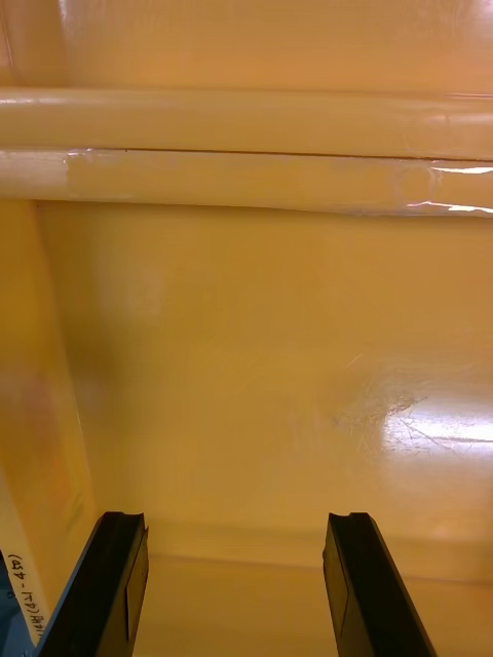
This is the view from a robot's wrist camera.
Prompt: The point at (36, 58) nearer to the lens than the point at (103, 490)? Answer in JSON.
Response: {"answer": true}

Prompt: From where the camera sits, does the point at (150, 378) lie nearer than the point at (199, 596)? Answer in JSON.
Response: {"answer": true}

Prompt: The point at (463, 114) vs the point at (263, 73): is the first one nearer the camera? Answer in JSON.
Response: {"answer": true}

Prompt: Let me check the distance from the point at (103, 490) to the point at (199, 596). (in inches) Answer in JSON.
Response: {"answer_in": 4.1}

